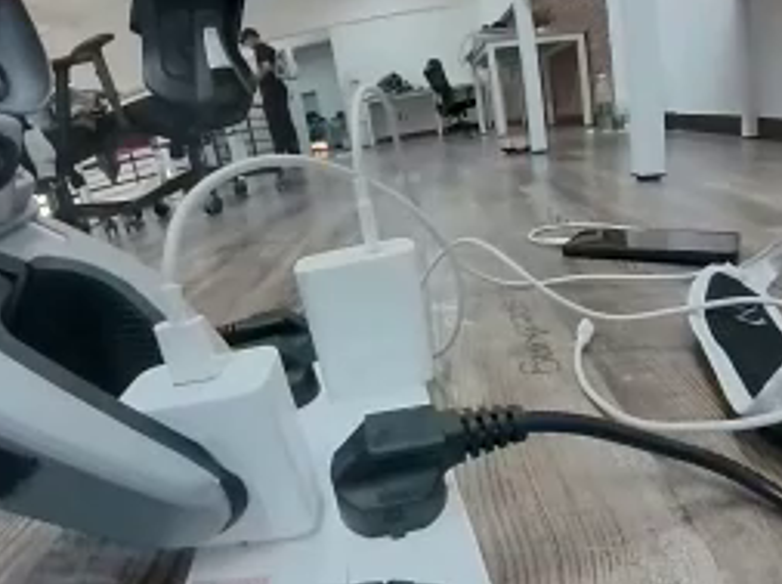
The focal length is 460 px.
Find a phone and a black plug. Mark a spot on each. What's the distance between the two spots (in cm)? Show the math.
Phone: pixel (693, 248), depth ≈ 36.7 cm
Black plug: pixel (391, 465), depth ≈ 12.9 cm
Offset across the image ≈ 29.7 cm
Depth offset = 36.7 - 12.9 = 23.8 cm
Total distance = √(offset across the image² + depth offset²) = √(29.7² + 23.8²) = 38.1 cm
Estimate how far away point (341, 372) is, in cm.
20.3
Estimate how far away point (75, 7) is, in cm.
392.1
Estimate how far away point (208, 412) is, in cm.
11.2
